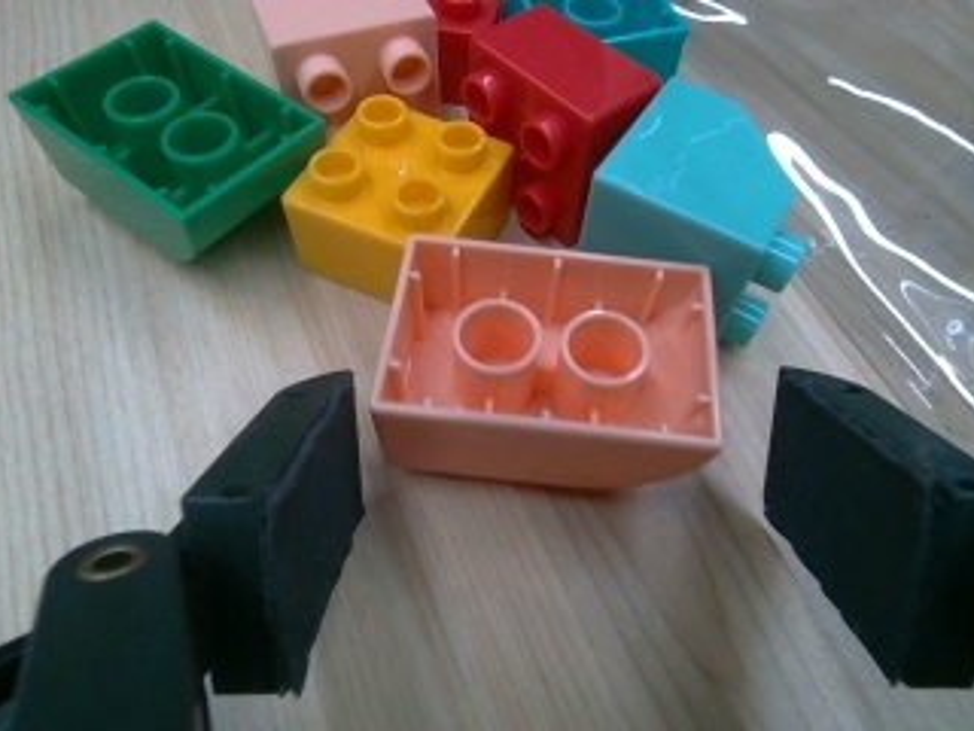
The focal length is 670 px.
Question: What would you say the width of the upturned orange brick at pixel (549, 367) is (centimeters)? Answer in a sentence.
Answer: A grasp on the upturned orange brick at pixel (549, 367) requires a jaw opening of about 4 cm.

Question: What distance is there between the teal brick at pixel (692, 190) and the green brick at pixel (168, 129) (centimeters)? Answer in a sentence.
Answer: A string stretched from the teal brick at pixel (692, 190) to the green brick at pixel (168, 129) would measure 9 cm.

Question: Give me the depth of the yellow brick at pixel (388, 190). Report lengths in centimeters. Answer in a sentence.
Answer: As far as I can tell, the yellow brick at pixel (388, 190) is 12 cm from the camera.

